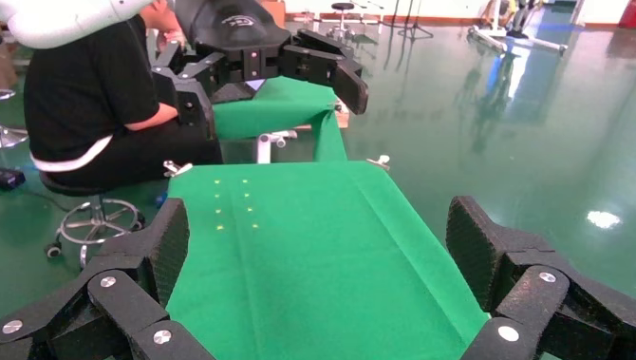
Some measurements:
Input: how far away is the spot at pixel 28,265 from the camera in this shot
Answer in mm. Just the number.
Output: 1550
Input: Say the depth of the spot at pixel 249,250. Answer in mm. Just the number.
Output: 835
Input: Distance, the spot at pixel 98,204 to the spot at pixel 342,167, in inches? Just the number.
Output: 41.3
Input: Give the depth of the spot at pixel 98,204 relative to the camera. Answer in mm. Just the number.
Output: 1592
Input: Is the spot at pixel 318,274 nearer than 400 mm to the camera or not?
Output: no
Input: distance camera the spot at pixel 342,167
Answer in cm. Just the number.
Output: 114.5
